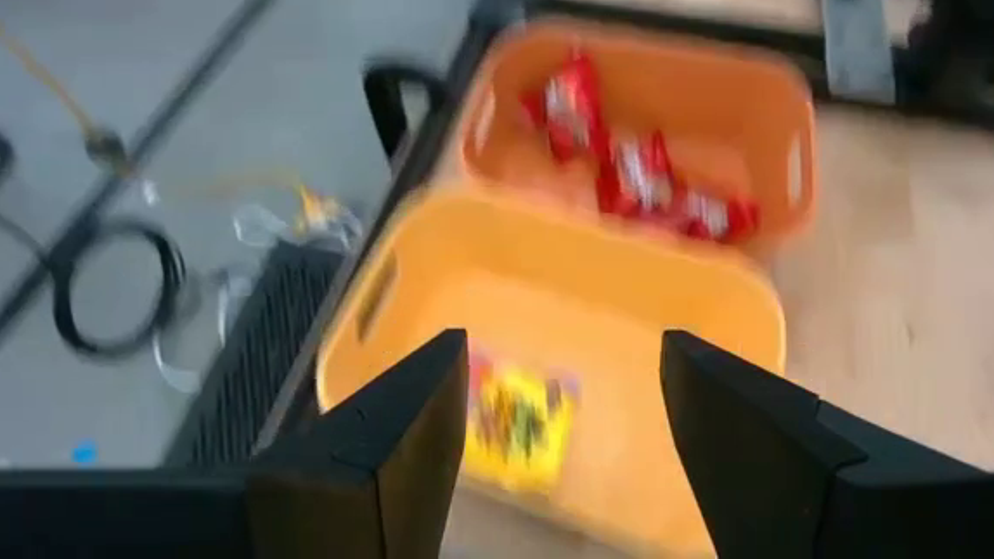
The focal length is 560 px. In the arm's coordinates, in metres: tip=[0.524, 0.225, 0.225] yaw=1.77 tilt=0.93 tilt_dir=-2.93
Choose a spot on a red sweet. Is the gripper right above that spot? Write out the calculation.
Red sweet: pixel (561, 106)
Spot straight below the gripper: (557, 512)
Offset right in the picture: about 0.010 m
Offset up in the picture: about 0.256 m
Picture right, in the arm's axes = (cos(yaw), sin(yaw)) = (cos(1.77), sin(1.77)) = (-0.198, 0.980)
Picture up, in the arm's axes = (-sin(yaw), cos(yaw)) = (-0.980, -0.198)
Move = offset right * picture right + offset up * picture up = 0.010 * (-0.198, 0.980) + 0.256 * (-0.980, -0.198) = (-0.253, -0.041) m
New position = tip + move = (0.524, 0.225) + (-0.253, -0.041) = (0.271, 0.184) m
Distance to move = sqrt((-0.253)^2 + (-0.041)^2) = 0.256 m
Lined up (within 0.02 m)? 0.256 >= 0.02, so no
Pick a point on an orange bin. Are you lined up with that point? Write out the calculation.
Orange bin: pixel (565, 293)
Spot straight below the gripper: (557, 512)
Offset right in the picture: about 0.008 m
Offset up in the picture: about 0.128 m
Picture right, in the arm's axes = (cos(yaw), sin(yaw)) = (cos(1.77), sin(1.77)) = (-0.198, 0.980)
Picture up, in the arm's axes = (-sin(yaw), cos(yaw)) = (-0.980, -0.198)
Move = offset right * picture right + offset up * picture up = 0.008 * (-0.198, 0.980) + 0.128 * (-0.980, -0.198) = (-0.127, -0.018) m
New position = tip + move = (0.524, 0.225) + (-0.127, -0.018) = (0.397, 0.207) m
Distance to move = sqrt((-0.127)^2 + (-0.018)^2) = 0.128 m
Lined up (within 0.02 m)? 0.128 >= 0.02, so no
